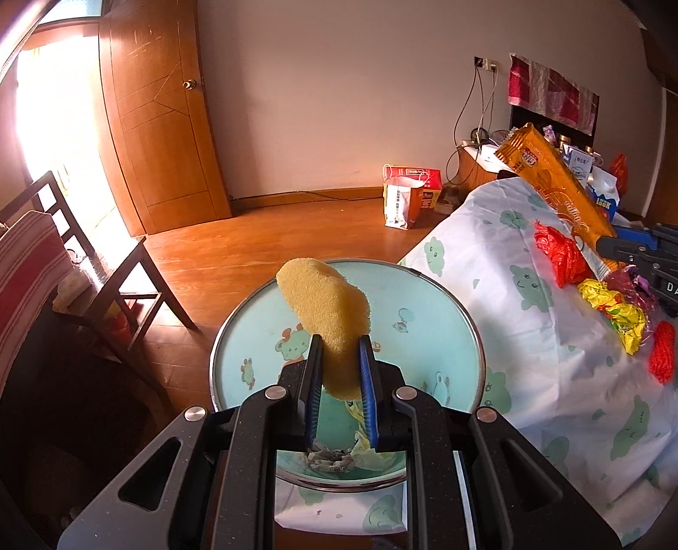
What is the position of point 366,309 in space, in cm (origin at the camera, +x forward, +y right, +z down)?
(12.9, 1.4, 1.7)

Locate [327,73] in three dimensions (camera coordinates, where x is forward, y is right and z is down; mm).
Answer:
(1218, -71, -1185)

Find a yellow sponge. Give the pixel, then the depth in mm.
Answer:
(327,314), 120 mm

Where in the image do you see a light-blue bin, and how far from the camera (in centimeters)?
(447, 335), 23.5 centimeters

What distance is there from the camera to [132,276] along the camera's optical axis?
1.255m

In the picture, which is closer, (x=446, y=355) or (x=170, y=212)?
(x=446, y=355)

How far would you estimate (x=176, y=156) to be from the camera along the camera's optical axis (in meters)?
1.337

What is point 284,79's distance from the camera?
1226 millimetres

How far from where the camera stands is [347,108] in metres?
1.371

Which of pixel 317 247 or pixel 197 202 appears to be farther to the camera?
pixel 197 202

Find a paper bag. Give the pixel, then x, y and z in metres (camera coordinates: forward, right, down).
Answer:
(404, 194), at (1.314, 0.344, -0.422)

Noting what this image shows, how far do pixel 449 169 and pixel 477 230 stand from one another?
5.259 feet

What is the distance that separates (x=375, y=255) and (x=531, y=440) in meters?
1.170

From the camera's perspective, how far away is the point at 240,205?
1749mm

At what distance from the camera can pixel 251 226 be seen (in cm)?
157.0

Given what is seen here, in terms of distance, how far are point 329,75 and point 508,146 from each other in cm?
152.1

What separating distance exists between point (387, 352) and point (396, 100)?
1.560 m

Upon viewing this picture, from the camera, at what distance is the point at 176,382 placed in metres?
0.788

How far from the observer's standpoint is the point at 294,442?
6.3cm

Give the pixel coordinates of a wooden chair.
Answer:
[105, 271]

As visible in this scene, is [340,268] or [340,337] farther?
[340,268]
